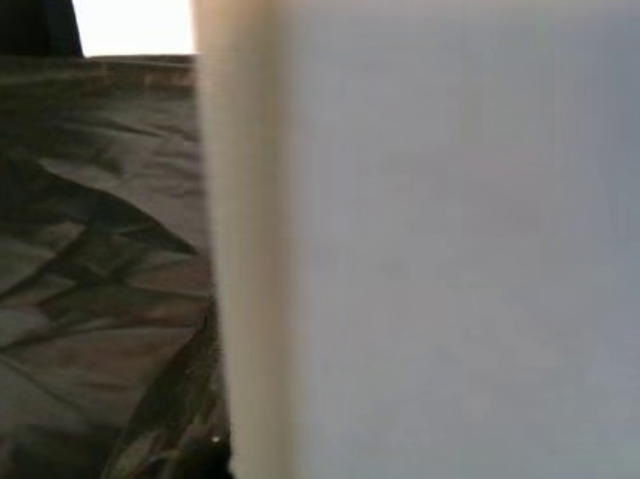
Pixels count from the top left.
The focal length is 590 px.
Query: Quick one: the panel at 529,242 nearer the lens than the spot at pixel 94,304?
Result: yes
